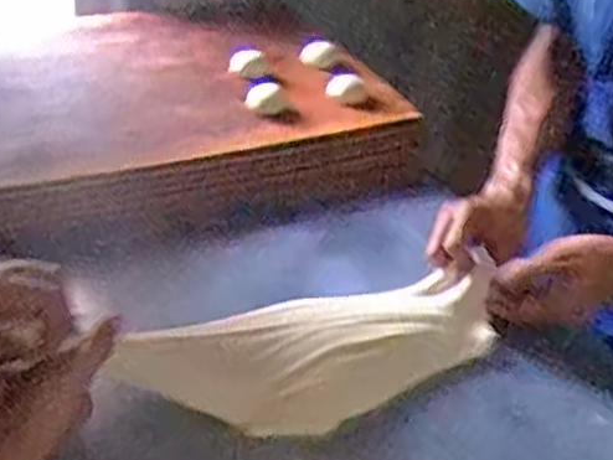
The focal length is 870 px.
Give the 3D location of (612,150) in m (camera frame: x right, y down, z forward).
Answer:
(0.346, -0.090, 1.001)

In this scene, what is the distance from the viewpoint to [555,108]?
1040 mm

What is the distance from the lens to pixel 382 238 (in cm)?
119.2

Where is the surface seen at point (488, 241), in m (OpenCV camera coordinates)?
(0.188, 0.011, 0.911)

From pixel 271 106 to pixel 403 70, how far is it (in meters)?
0.502

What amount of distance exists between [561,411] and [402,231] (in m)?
0.473

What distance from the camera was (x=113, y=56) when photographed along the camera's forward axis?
1205 millimetres

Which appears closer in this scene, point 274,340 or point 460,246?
point 274,340

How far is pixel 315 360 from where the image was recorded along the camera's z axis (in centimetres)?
77.9

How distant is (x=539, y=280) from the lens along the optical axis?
0.846 m

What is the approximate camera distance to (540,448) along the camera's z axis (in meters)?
0.750

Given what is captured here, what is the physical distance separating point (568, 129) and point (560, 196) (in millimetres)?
83

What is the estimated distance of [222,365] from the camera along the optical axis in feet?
2.386

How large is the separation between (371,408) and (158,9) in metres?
0.753

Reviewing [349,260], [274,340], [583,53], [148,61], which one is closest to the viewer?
[274,340]

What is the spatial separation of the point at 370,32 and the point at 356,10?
47 millimetres

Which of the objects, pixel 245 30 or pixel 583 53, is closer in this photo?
pixel 583 53

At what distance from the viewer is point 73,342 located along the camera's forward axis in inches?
26.49

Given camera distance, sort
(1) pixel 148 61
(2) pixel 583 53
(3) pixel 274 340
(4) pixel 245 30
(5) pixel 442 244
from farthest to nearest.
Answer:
1. (4) pixel 245 30
2. (1) pixel 148 61
3. (2) pixel 583 53
4. (5) pixel 442 244
5. (3) pixel 274 340

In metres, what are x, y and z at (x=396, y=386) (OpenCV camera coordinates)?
(0.081, 0.142, 0.798)

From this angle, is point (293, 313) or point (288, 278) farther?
point (288, 278)

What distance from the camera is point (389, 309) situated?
2.794 feet

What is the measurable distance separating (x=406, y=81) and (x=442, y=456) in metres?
0.994
